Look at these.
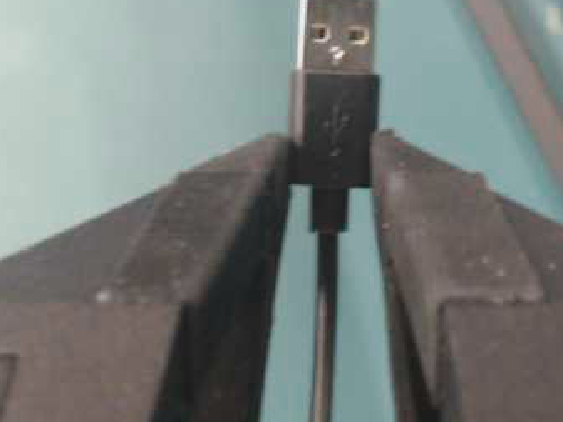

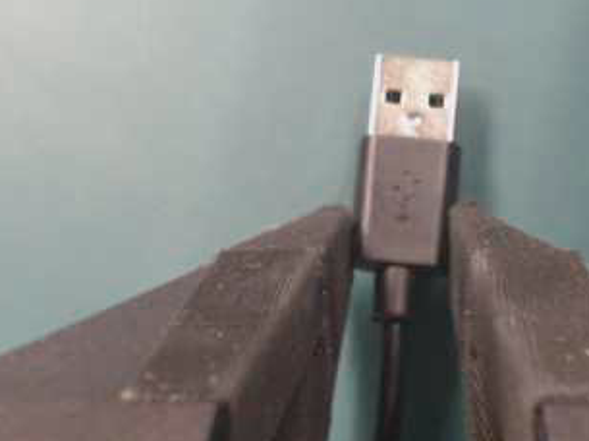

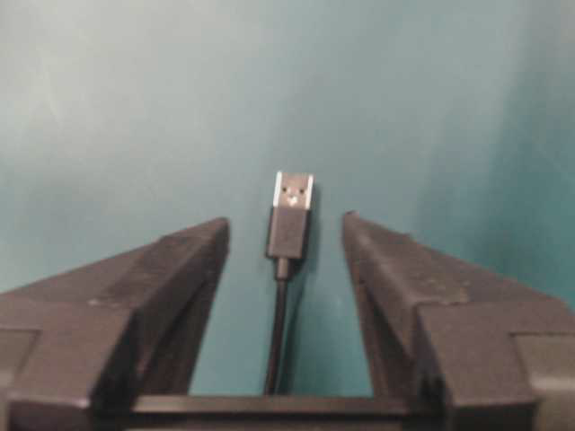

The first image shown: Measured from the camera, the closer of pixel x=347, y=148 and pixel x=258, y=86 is pixel x=347, y=148.
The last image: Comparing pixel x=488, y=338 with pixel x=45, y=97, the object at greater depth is pixel x=45, y=97.
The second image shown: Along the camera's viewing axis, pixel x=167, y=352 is 93 millimetres out.
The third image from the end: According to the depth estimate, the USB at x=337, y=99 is 160 millimetres from the camera.
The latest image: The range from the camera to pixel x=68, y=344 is 72 millimetres.
